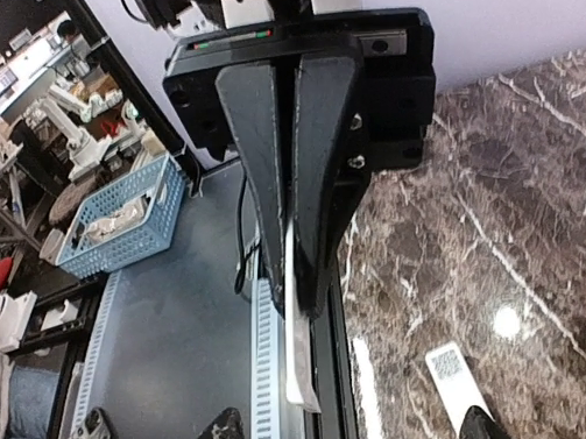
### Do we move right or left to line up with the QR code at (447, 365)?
right

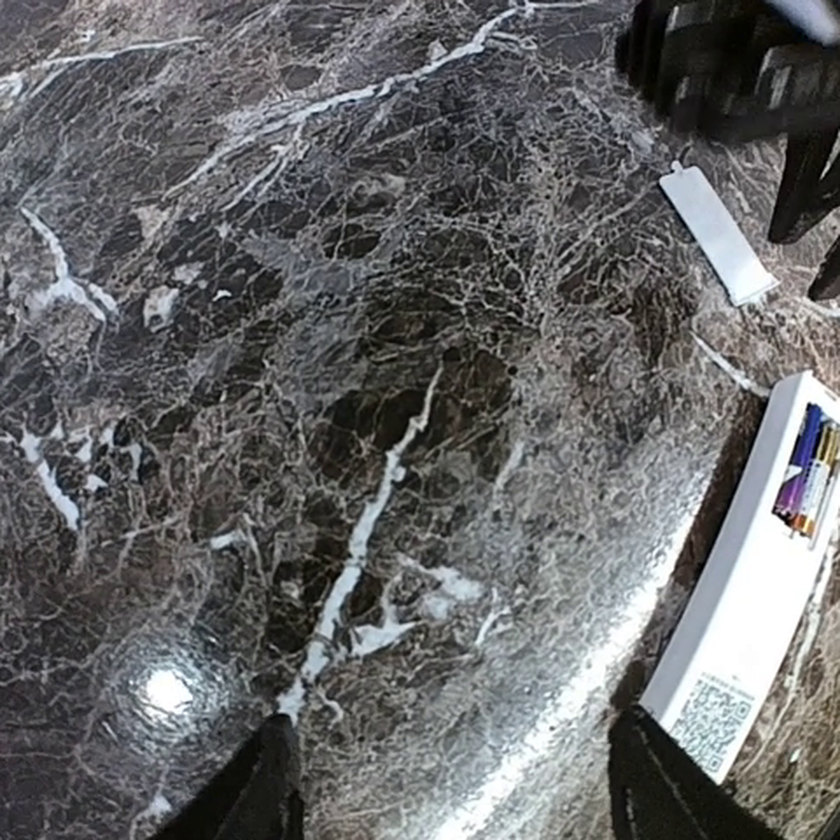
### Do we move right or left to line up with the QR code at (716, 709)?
right

